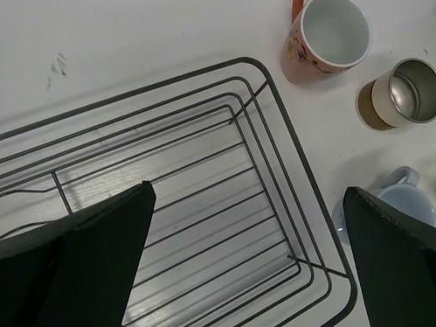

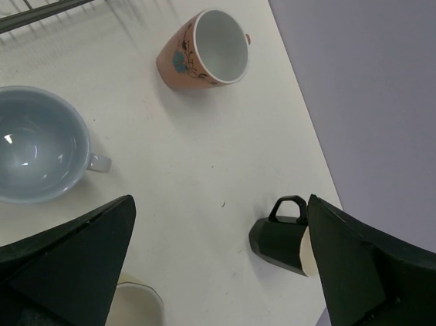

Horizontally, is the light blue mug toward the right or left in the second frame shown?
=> Left
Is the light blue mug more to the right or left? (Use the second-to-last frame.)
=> Right
